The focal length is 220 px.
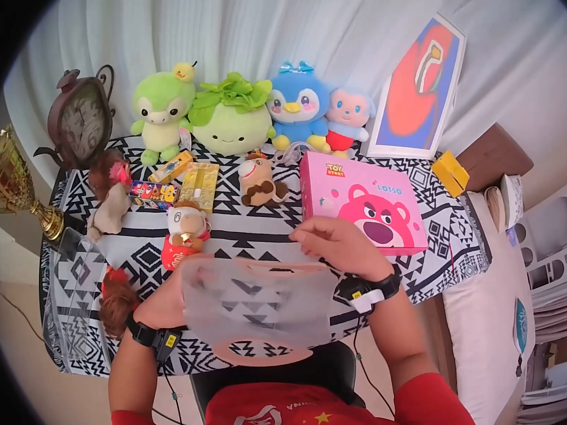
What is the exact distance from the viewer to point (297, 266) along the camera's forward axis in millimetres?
425

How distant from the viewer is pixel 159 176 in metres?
0.427

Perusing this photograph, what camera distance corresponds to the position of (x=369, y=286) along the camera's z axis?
29.1 cm

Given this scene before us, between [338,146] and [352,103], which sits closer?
[352,103]

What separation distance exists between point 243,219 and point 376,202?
30.5 centimetres

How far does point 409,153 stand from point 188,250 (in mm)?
789

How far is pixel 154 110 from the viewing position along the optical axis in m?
0.340

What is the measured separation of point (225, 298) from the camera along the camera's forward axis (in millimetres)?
369

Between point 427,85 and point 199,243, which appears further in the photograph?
point 427,85

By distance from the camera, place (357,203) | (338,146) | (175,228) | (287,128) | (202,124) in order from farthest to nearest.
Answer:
(338,146), (287,128), (357,203), (202,124), (175,228)

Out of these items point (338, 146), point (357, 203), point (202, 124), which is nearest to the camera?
point (202, 124)

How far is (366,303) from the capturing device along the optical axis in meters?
0.295

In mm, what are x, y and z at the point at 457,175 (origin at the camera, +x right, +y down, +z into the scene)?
(756, -176, 722)

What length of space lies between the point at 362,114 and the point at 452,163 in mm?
574

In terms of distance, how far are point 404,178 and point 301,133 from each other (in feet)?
1.079

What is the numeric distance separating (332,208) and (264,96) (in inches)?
10.27

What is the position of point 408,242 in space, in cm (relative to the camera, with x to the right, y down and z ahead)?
(29.4, 7.0, 45.1)

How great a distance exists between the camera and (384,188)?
0.510 meters

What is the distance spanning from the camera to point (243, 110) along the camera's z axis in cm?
39.1

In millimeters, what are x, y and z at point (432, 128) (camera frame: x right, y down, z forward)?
(578, -345, 666)

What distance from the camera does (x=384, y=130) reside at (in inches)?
23.85

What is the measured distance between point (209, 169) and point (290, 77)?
0.953 ft

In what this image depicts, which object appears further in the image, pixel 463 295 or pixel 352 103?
pixel 463 295
